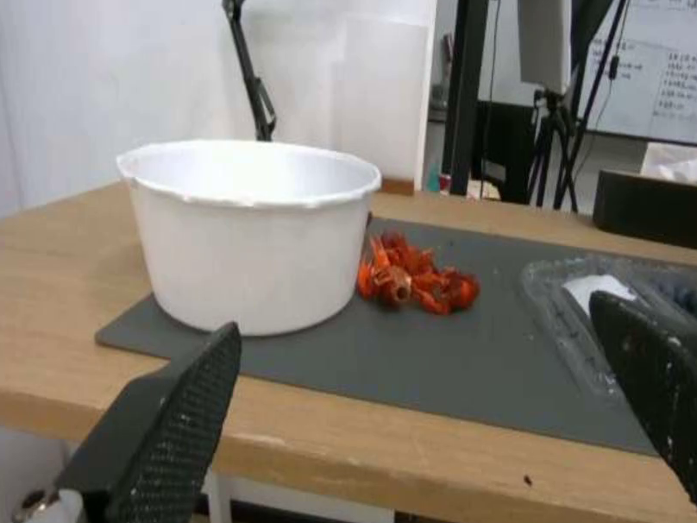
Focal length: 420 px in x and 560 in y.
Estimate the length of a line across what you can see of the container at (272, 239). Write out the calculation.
Actual size: about 17.4 cm
Edges: (139, 232), (361, 244)
Size in pixels = sqrt((361 - 139)^2 + (244 - 232)^2) = 222 px
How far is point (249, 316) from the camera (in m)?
0.32
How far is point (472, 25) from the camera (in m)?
0.88
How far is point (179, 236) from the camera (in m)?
0.30
